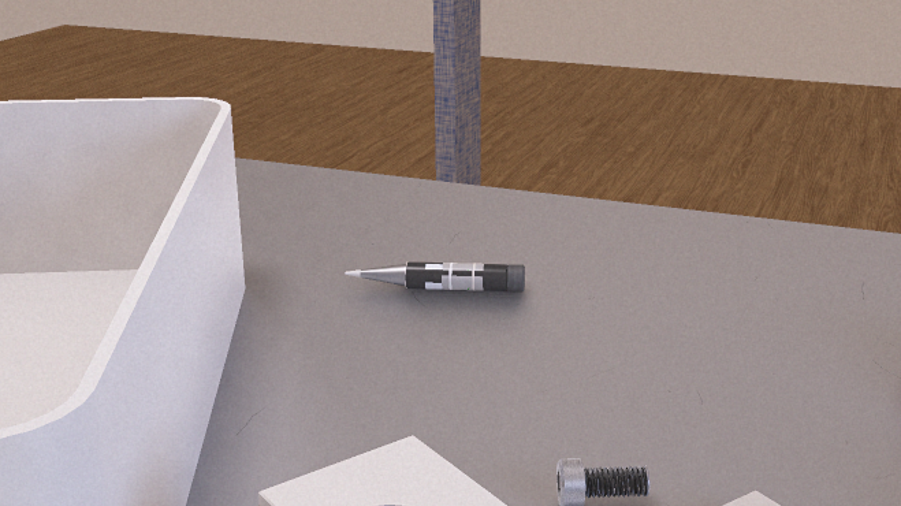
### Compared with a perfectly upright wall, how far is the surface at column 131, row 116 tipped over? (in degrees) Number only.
0

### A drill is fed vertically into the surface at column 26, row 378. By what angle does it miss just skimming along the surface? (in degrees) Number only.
90

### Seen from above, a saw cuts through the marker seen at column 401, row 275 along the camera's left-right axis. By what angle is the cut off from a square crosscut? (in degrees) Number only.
84

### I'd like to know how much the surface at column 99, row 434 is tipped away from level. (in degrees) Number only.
90

